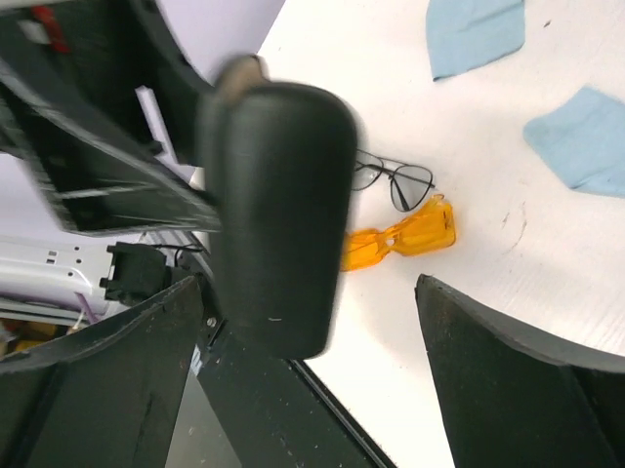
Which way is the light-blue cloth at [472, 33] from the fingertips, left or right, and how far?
right 173 millimetres

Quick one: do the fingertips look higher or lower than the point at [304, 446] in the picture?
higher

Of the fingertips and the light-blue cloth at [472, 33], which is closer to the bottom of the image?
the fingertips

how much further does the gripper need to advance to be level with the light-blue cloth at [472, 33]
351 millimetres

